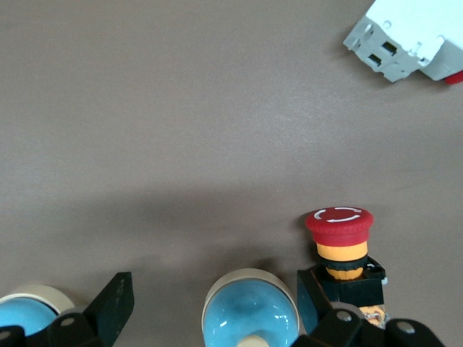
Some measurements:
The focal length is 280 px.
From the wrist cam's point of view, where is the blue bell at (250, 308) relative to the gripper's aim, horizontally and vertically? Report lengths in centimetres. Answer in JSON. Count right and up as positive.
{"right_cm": 2.1, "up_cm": -1.5}
